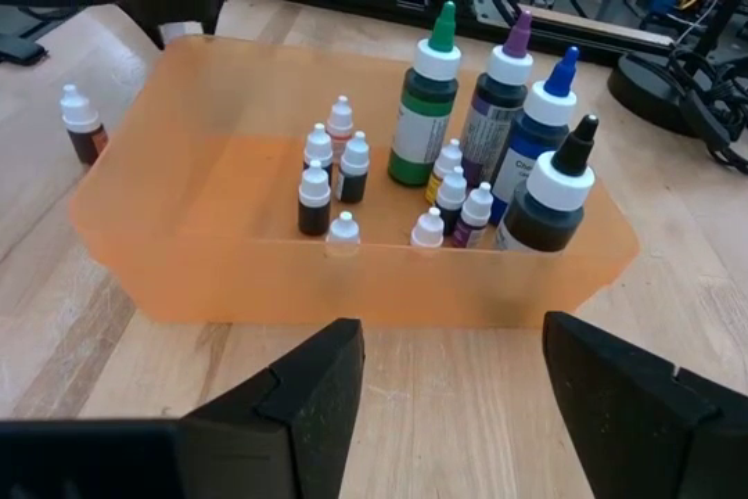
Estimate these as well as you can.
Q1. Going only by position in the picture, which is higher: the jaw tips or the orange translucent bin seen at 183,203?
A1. the orange translucent bin seen at 183,203

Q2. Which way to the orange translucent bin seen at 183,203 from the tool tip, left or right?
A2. left

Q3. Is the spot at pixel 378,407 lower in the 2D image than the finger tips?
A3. yes

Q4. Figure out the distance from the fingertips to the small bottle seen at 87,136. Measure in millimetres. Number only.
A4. 275

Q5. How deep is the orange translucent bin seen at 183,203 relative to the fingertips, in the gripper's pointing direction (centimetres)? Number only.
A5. 16.9

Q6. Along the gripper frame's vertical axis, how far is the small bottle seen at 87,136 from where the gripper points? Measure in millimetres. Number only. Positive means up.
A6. 27

